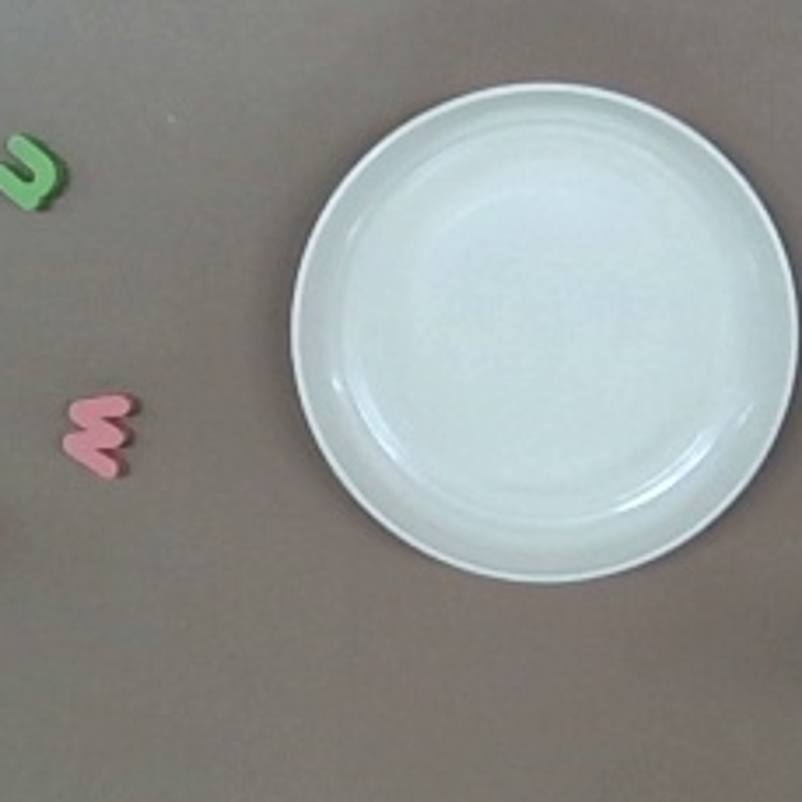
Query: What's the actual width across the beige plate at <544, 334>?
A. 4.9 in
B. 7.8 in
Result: B
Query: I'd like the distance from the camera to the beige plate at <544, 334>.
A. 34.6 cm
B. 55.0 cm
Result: B
